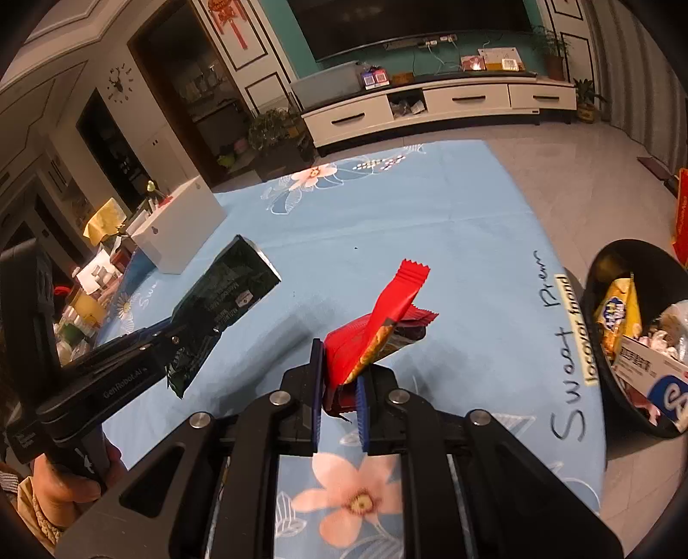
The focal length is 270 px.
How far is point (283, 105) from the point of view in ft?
5.777

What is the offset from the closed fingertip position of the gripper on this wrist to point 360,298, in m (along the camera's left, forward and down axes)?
(-0.019, 0.129, -0.018)

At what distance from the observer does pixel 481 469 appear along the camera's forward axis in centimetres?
4.4

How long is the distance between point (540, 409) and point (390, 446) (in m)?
0.148

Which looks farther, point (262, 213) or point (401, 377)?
point (262, 213)

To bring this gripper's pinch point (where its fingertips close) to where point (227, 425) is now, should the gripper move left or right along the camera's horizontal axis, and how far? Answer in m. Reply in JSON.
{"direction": "left", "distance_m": 0.035}

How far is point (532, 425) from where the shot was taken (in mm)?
124

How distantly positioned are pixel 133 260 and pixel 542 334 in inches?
27.28

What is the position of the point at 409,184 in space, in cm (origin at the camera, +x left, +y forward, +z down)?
(-10.2, 36.7, -14.1)

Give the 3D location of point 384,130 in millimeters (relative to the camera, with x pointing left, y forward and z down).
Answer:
(-300, 1594, -1016)

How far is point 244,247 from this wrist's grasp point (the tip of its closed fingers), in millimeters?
97

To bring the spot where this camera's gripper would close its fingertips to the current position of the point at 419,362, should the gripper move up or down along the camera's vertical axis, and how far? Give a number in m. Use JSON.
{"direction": "down", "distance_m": 0.028}

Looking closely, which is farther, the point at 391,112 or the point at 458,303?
the point at 391,112

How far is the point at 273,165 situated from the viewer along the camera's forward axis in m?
1.682

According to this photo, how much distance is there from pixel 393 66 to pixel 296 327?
198.2cm

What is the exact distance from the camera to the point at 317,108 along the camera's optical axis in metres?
1.520

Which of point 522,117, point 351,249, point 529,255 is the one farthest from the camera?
point 522,117

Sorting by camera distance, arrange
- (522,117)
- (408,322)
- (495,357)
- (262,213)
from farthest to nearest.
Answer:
(522,117) > (262,213) > (495,357) > (408,322)

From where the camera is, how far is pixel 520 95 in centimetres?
111.1

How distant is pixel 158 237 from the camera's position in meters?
0.404

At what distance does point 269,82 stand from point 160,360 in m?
2.244

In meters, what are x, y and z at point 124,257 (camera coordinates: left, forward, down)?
(0.606, 0.559, -0.062)

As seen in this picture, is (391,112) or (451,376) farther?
(391,112)

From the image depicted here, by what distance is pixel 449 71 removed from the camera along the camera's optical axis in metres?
1.331

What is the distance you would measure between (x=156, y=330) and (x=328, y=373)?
0.136 meters

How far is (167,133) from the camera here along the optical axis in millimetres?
2004

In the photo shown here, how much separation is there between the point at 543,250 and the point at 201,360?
1.065ft
